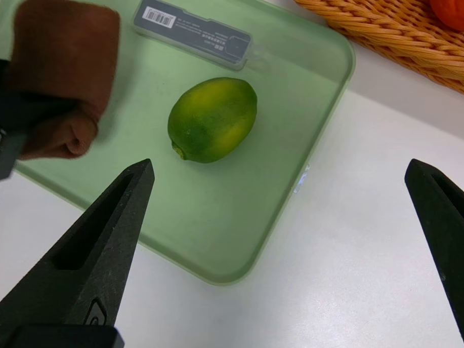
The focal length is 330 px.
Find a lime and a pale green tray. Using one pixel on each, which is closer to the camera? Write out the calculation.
Lime: at (212, 117), depth ≈ 27.0 cm
Pale green tray: at (217, 203), depth ≈ 32.1 cm
Comparison: 27.0 < 32.1
Closer: lime
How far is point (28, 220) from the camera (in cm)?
33.8
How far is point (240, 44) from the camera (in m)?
0.322
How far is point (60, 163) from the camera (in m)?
0.341
